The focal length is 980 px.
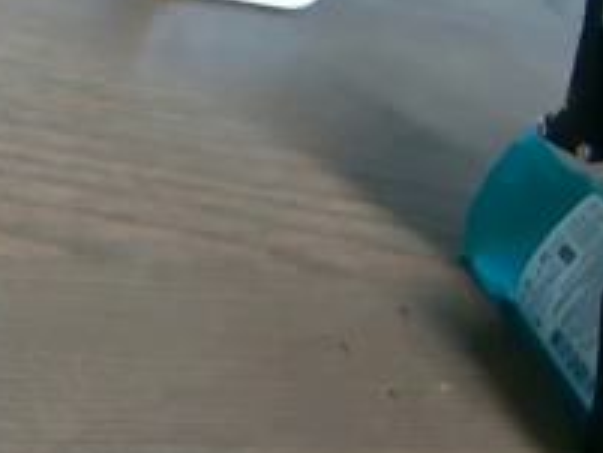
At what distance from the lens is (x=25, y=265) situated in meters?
0.314

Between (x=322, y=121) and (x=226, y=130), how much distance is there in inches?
2.20

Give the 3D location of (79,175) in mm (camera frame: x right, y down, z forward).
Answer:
(-84, -19, 358)

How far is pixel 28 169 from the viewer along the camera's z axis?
349 millimetres

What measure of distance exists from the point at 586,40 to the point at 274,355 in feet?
0.472

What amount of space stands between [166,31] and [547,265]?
213mm

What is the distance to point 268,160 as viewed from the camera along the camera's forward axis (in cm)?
41.6

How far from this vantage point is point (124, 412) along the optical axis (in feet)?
0.944

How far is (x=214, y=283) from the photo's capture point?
346mm

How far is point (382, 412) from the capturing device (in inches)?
13.16

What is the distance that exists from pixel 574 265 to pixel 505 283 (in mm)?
36

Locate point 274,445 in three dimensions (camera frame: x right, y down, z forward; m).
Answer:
(-0.010, 0.067, 0.304)

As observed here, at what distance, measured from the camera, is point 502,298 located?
378 millimetres

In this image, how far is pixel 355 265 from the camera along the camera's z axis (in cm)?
38.6

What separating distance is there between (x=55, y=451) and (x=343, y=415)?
100 mm

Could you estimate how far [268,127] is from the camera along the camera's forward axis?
1.424 ft

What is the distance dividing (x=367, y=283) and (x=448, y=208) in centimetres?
7.9

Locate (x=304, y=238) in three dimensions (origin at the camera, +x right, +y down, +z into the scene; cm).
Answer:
(-0.1, 0.5, 38.6)
